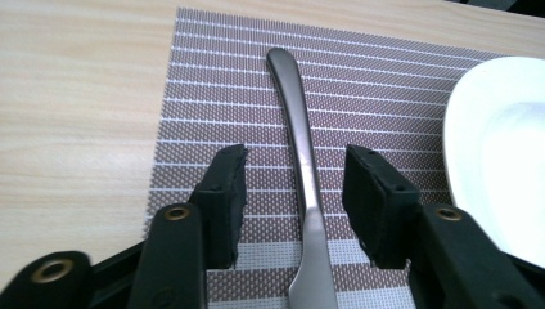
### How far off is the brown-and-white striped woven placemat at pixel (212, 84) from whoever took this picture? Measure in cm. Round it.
16 cm

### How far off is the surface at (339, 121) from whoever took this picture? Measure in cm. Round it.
17 cm

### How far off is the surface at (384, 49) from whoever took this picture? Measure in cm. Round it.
21 cm

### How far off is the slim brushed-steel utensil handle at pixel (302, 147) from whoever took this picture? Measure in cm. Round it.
15 cm

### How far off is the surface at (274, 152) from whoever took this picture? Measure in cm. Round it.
15 cm

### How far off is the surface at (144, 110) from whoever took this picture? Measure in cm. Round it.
14 cm

